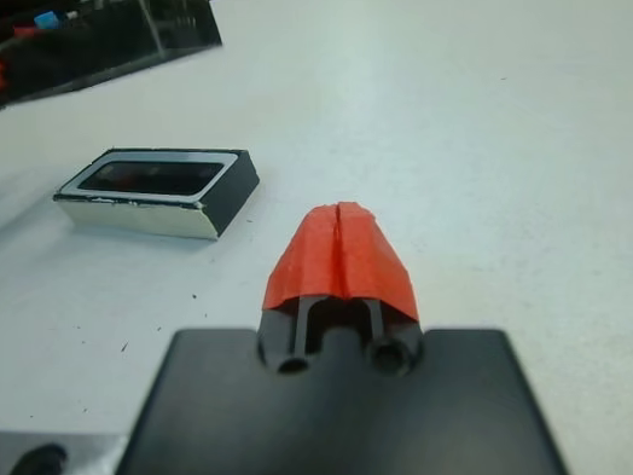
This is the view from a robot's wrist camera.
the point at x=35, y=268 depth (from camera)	7.6 inches
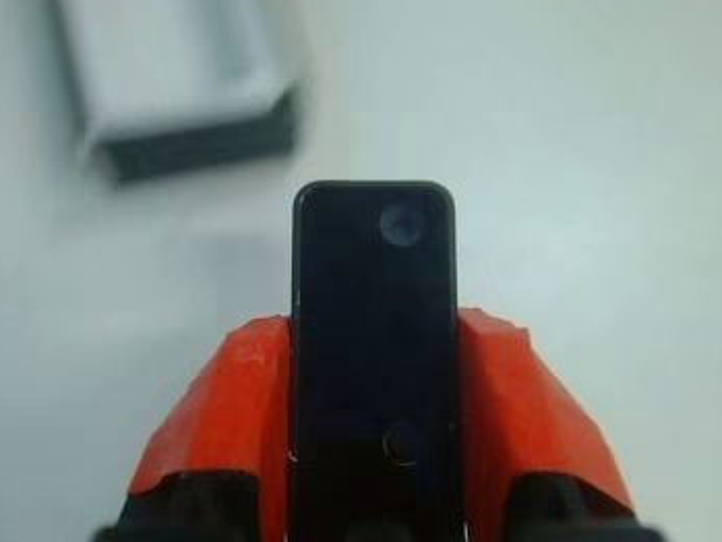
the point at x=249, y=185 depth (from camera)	5.9 inches
